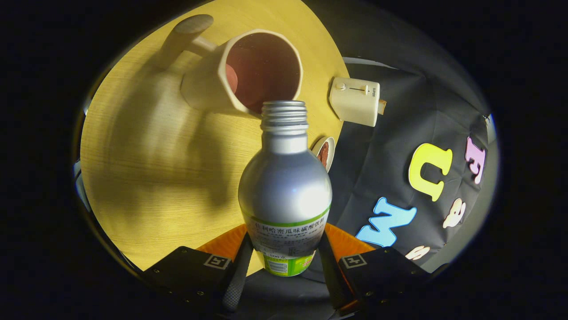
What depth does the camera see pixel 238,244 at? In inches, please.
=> 3.9 in.
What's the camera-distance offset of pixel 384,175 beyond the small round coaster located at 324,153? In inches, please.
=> 3.6 in.
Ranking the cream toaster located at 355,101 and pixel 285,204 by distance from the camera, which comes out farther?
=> The cream toaster located at 355,101.
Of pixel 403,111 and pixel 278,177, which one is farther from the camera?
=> Pixel 403,111.
